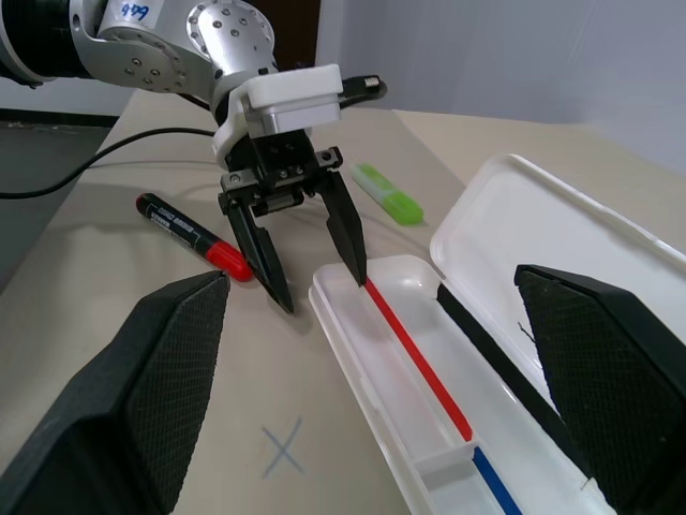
Is it the case that the spot at 44,277 lies farther from the camera than the light-green marker @ 389,193? Format: JSON
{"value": false}
Is the spot at 337,88 set back farther from the camera than the spot at 666,472? Format: JSON
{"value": true}
Looking at this photo, what's the depth of the spot at 415,476 in cm? Format: JSON
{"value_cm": 19.0}
